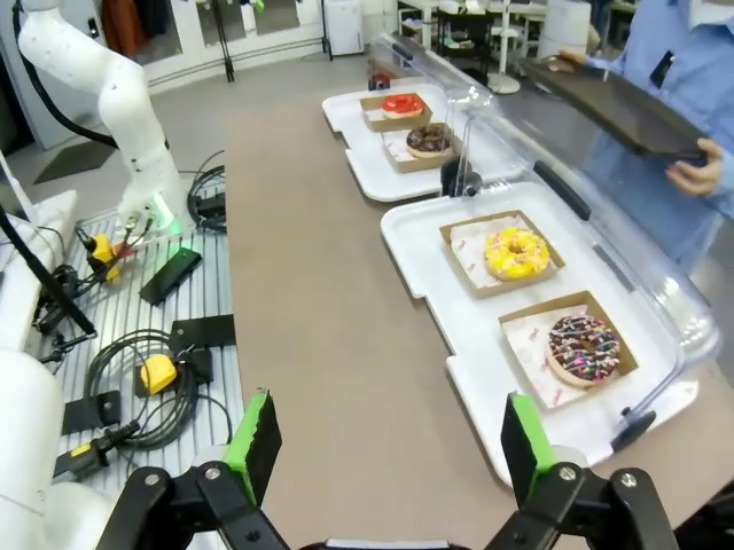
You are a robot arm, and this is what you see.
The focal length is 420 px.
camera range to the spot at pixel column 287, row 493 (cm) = 39
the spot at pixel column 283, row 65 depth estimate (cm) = 368
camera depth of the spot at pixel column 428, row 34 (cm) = 286
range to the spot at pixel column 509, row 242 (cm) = 56
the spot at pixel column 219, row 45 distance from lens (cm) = 353
